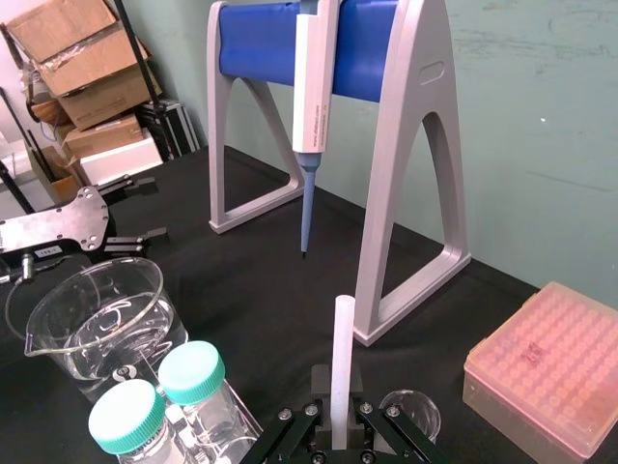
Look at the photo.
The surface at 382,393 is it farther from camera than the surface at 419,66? Yes
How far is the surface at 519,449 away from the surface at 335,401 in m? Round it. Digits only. 0.20
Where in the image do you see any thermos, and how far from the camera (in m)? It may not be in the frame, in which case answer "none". none
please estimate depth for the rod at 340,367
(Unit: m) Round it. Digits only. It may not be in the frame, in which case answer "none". 0.15
